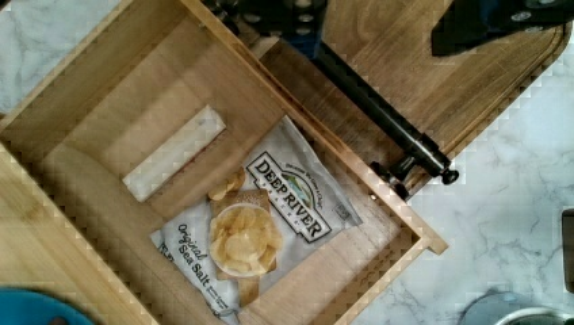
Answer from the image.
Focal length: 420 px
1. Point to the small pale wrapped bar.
(173, 153)
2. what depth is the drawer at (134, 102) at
About 46.1 cm.
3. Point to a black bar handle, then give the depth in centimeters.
(379, 115), 38.2 cm
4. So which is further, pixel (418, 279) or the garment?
No garment in view, so I can't say.
